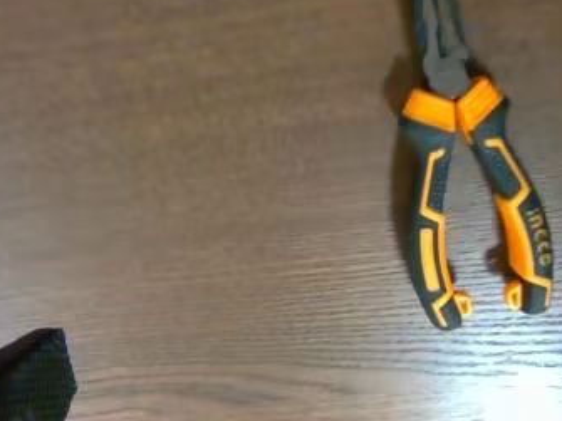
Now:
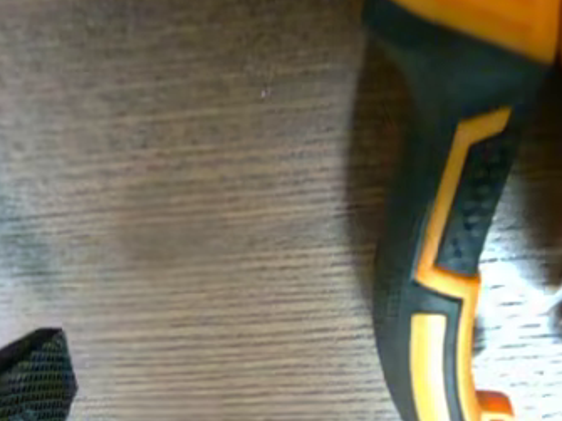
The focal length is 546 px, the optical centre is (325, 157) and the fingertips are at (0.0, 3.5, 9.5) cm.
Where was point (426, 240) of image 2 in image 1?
[423, 196]
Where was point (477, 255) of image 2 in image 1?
[442, 204]
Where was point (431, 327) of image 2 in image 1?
[427, 235]
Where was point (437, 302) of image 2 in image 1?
[428, 223]
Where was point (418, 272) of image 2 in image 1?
[421, 210]
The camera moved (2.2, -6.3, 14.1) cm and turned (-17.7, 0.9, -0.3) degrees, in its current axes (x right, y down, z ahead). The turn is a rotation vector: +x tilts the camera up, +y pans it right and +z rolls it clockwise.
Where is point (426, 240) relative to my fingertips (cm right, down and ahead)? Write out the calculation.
In image 1: (423, 196)
Lens distortion: small
With the camera's turn undone = (423, 196) rotated by (17.7, -0.9, 0.3) degrees = (417, 25)
Shift in y = 25 - 240 = -215 px
Pixels from centre = 25 - 157 = -132 px
Depth = (focal length * move down - pixels from centre * move ahead) / shift = (546 * (-6.3) - (-132) * 14.1) / (-215) = (-3439.8 - (-1861.2)) / (-215) = -1578.6 / (-215) = 7.3 cm
Right of the camera = (x - centre x) * depth / focal length = (426 - 325) * 7.3 / 546 = 1.4 cm
Down from the camera = (y - centre y) * depth / focal length = (240 - 157) * 7.3 / 546 = 1.1 cm
Offset = (right, down, depth) - fingertips = (1.4, 1.1, 7.3) - (0.0, 3.5, 9.5) = (1.4, -2.4, -2.2) cm
If I closed now, would that point be between the fingertips? no
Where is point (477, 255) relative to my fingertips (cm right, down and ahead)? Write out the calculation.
In image 1: (442, 204)
Lens distortion: small
With the camera's turn undone = (442, 204) rotated by (17.7, -0.9, 0.3) degrees = (436, 34)
Shift in y = 34 - 255 = -221 px
Pixels from centre = 34 - 157 = -123 px
Depth = (focal length * move down - pixels from centre * move ahead) / shift = (546 * (-6.3) - (-123) * 14.1) / (-221) = (-3439.8 - (-1734.3)) / (-221) = -1705.5 / (-221) = 7.7 cm
Right of the camera = (x - centre x) * depth / focal length = (477 - 325) * 7.7 / 546 = 2.1 cm
Down from the camera = (y - centre y) * depth / focal length = (255 - 157) * 7.7 / 546 = 1.4 cm
Offset = (right, down, depth) - fingertips = (2.1, 1.4, 7.7) - (0.0, 3.5, 9.5) = (2.1, -2.1, -1.8) cm
If I closed now, would that point be between the fingertips? no
